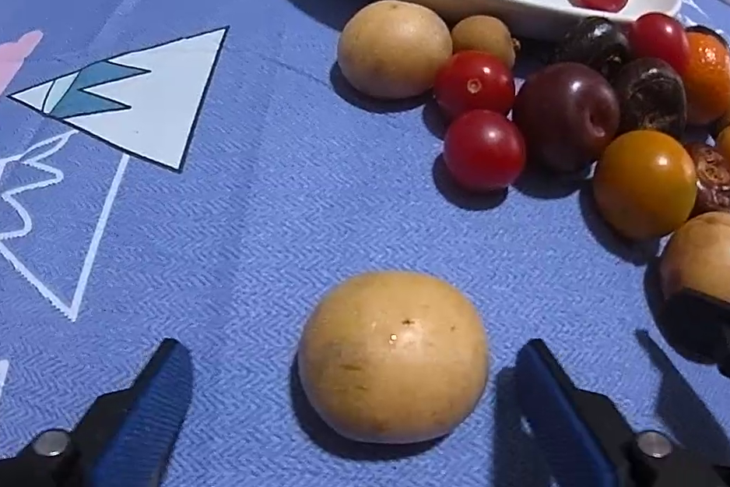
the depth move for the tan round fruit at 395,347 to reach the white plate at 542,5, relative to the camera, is farther
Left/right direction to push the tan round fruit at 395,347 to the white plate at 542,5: right.
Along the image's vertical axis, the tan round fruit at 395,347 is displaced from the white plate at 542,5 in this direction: down.
